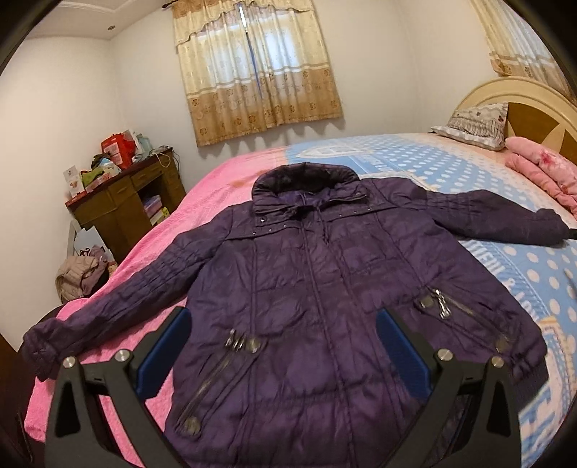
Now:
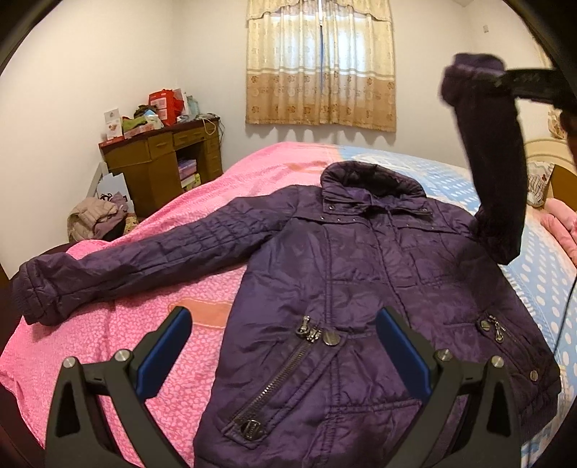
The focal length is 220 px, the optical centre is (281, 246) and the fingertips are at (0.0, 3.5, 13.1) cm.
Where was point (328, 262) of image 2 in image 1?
[254, 275]
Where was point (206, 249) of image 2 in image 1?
[155, 289]
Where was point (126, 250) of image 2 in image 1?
[99, 303]
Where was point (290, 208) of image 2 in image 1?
[224, 231]
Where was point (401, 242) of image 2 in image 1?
[330, 236]
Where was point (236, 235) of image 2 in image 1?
[176, 271]
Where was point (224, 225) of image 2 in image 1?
[167, 264]
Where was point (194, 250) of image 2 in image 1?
[146, 292]
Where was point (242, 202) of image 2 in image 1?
[183, 237]
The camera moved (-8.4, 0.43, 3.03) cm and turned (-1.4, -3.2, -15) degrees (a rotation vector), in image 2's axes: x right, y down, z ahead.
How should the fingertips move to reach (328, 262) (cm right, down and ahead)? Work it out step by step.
In image 1: (254, 275)
Lens distortion: small
With the camera's turn undone = (254, 275) rotated by (1.4, 3.2, 15) degrees = (260, 263)
Shift in x = 260 - 328 = -68 px
Pixels from centre = 260 - 281 = -21 px
Depth = (focal length * move right - pixels from centre * move ahead) / shift = (220 * (-8.4) - (-21) * 3.03) / (-68) = (-1848 - (-63.63)) / (-68) = -1784.37 / (-68) = 26.2 cm
Right of the camera = (x - centre x) * depth / focal length = (328 - 281) * 26.2 / 220 = 5.6 cm
Down from the camera = (y - centre y) * depth / focal length = (262 - 246) * 26.2 / 220 = 1.9 cm
Offset = (right, down, depth) - fingertips = (5.6, 1.9, 26.2) - (0.0, 3.5, 13.1) = (5.6, -1.6, 13.1) cm
Would closing now pinch that exact spot? no
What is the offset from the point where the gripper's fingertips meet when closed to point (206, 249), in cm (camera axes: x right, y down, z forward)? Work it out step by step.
In image 1: (155, 289)
Lens distortion: too large to triangulate
Estimated depth ≈ 25.5 cm
Right of the camera ≈ -9.0 cm
Down from the camera ≈ 0.4 cm
Offset = (right, down, depth) - fingertips = (-9.0, 0.4, 25.5) - (0.0, 3.5, 13.1) = (-9.0, -3.1, 12.4) cm
Would closing now pinch that exact spot? no
